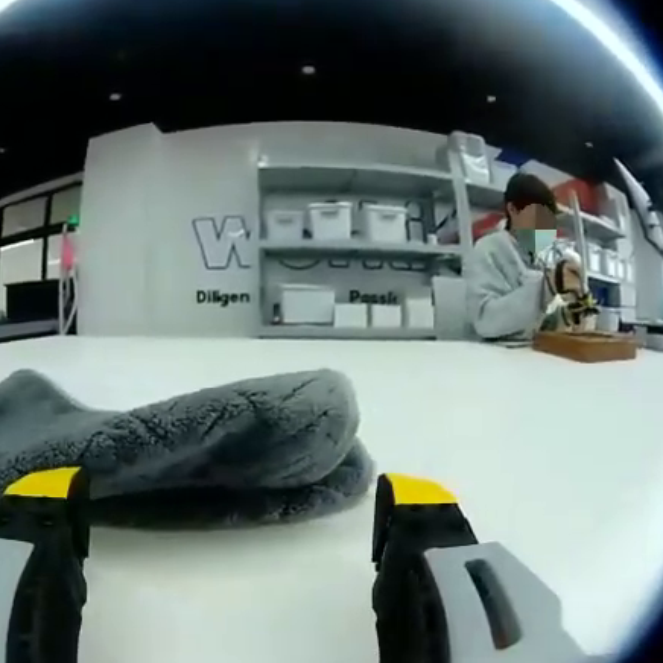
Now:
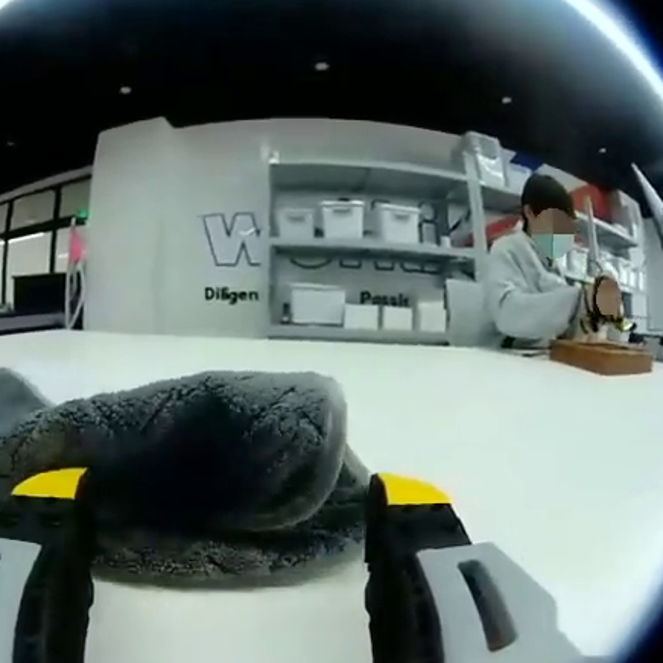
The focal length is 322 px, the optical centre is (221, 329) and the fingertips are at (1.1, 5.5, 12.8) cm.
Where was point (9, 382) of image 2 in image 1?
[34, 383]
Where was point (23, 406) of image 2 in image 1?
[51, 404]
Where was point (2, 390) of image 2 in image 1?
[27, 391]
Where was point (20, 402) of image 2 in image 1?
[48, 400]
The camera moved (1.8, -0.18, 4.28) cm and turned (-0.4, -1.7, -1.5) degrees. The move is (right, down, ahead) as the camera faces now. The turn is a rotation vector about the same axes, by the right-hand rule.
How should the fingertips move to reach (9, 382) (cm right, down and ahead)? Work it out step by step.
Same point in image 1: (34, 383)
Lens distortion: too large to triangulate
Estimated depth ≈ 24.6 cm
Right of the camera ≈ -19.5 cm
Down from the camera ≈ 4.9 cm
From the fingertips = (right, down, depth) − fingertips = (-19.5, 4.9, 24.6) − (1.1, 5.5, 12.8) = (-20.6, -0.6, 11.8) cm
Between the fingers? no
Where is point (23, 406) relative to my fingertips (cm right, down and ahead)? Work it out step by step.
Same point in image 1: (51, 404)
Lens distortion: too large to triangulate
Estimated depth ≈ 23.9 cm
Right of the camera ≈ -17.5 cm
Down from the camera ≈ 6.8 cm
From the fingertips = (right, down, depth) − fingertips = (-17.5, 6.8, 23.9) − (1.1, 5.5, 12.8) = (-18.6, 1.3, 11.1) cm
Between the fingers? no
